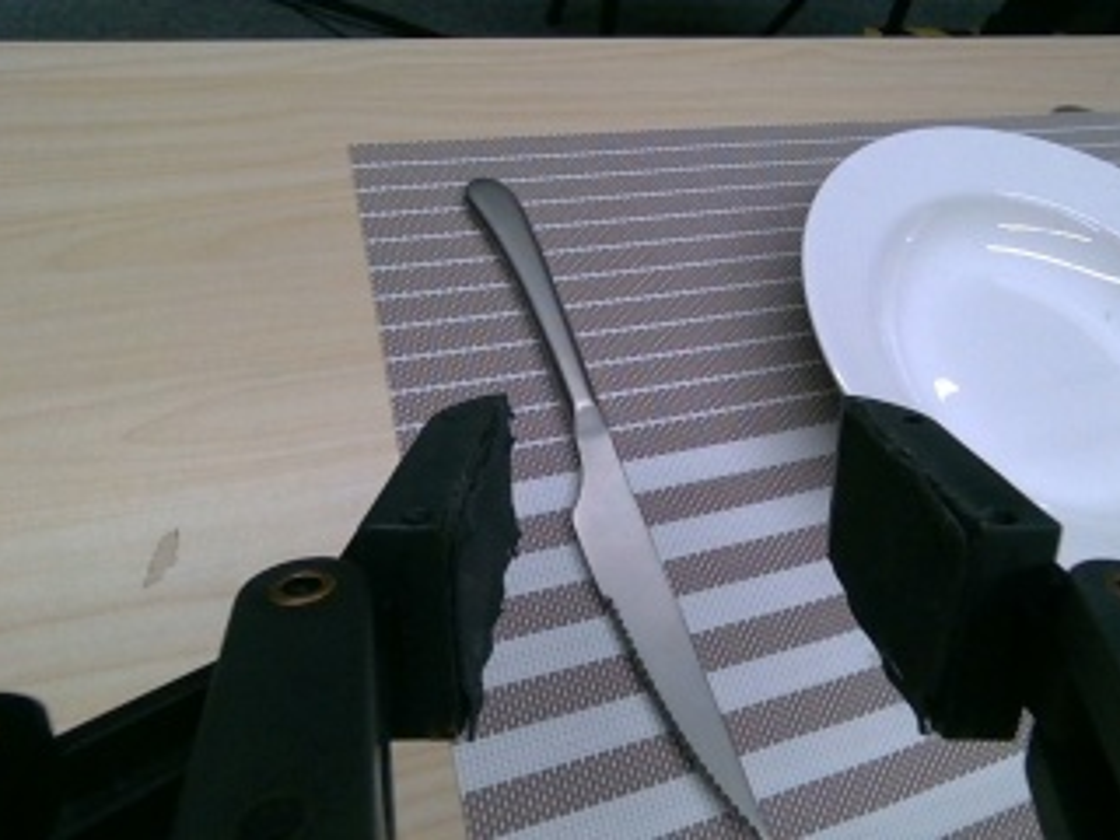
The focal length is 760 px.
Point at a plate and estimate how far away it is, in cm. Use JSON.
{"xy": [1041, 306], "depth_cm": 30.6}
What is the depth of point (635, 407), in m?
0.251
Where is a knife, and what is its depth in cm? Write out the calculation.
Position in the image: (614, 537)
Edges: (576, 525), (635, 502)
Size in pixels = sqrt((635 - 576)^2 + (525 - 502)^2) = 63 px
Actual size ≈ 1.9 cm
Distance from the camera = focal length * actual size / size in pixels = 760 * 1.9 / 63 = 22.9 cm
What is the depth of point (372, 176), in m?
0.282
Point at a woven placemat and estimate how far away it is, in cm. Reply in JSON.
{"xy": [666, 208], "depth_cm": 30.4}
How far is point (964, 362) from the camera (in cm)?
28.2
